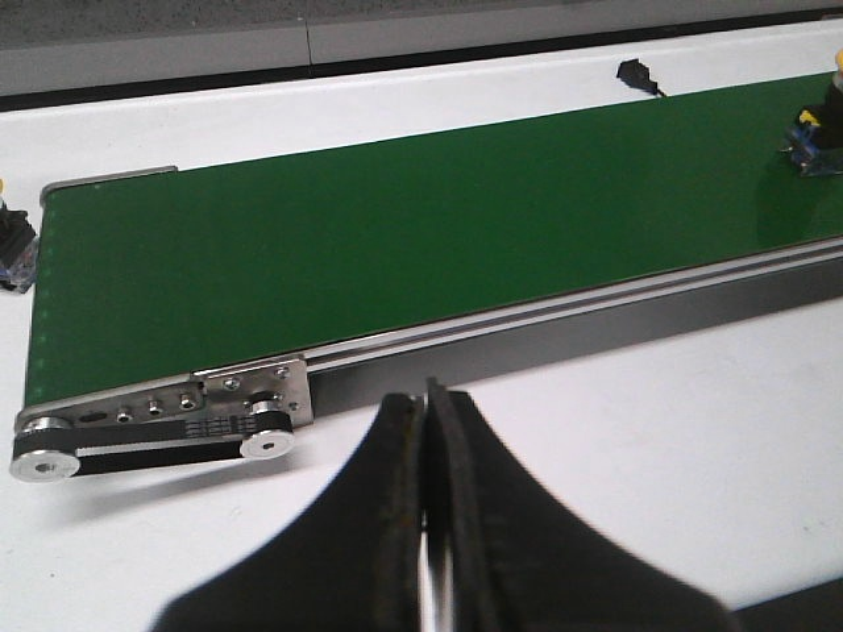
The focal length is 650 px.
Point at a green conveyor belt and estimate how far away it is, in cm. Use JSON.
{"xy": [174, 273], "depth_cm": 35.6}
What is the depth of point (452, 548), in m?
0.08
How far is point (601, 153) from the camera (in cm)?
43.5
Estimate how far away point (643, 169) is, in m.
0.43
